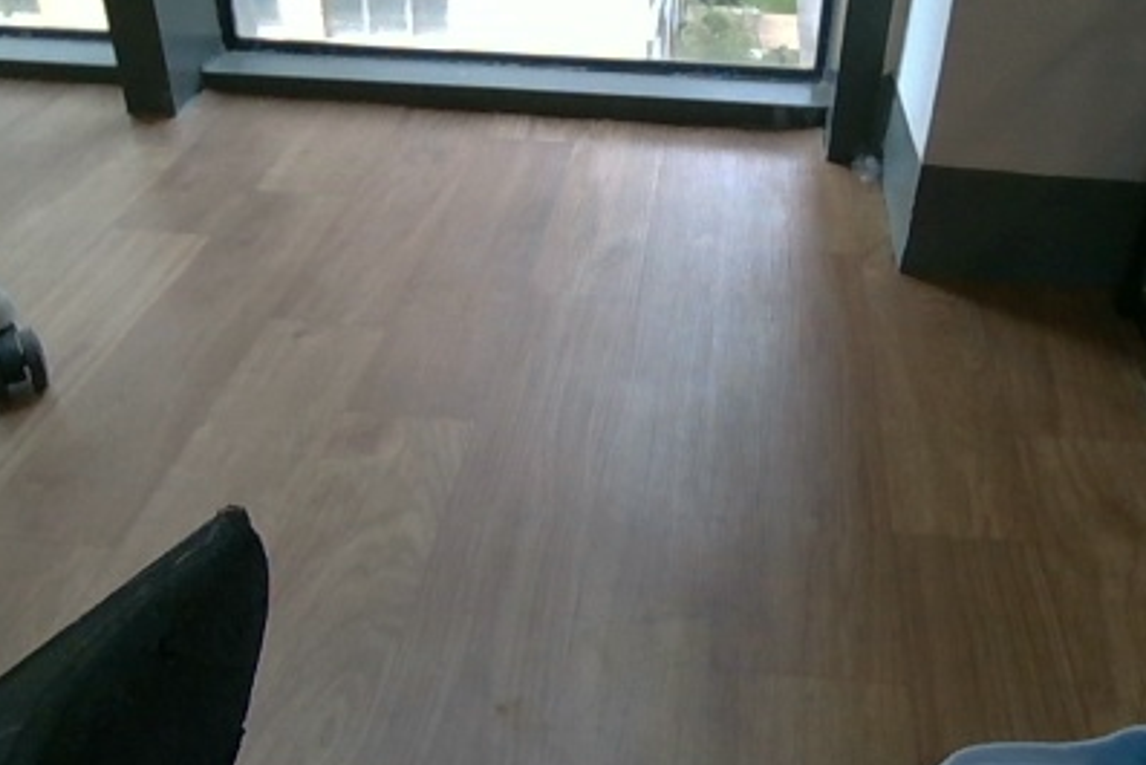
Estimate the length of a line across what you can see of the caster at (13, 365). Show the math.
Real size ≈ 5.7 cm
Edge pixels: (1, 329), (24, 397)
Size in pixels = √((24 - 1)² + (397 - 329)²) = 72 px
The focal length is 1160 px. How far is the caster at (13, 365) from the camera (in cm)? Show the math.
Depth = focal length · real size / size in pixels = 1160 · 5.7 / 72 = 91.8 cm
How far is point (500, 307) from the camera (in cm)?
104.0
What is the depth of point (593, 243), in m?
1.15
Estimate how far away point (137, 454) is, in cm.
85.4
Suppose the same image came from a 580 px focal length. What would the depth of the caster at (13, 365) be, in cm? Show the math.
Depth = focal length · real size / size in pixels = 580 · 5.7 / 72 = 45.9 cm
